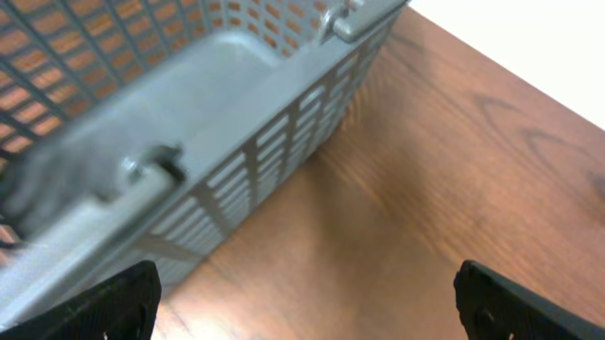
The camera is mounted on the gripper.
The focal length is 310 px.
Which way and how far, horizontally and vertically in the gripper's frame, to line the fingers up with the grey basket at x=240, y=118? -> 0.9 inches left; 1.6 inches up
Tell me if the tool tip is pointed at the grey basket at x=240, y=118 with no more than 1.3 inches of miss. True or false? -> false
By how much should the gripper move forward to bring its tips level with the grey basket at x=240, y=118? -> 1.5 inches
